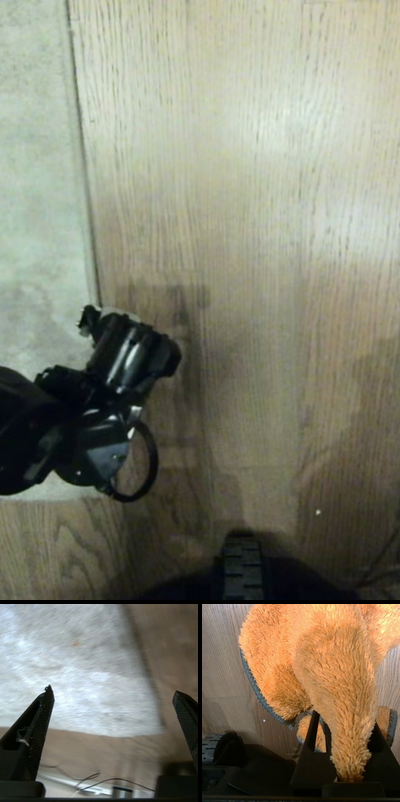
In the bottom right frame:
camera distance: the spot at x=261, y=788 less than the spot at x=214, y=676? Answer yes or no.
Yes.
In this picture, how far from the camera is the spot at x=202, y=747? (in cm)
47.7 centimeters.
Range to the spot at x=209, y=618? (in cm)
44.7 centimeters.
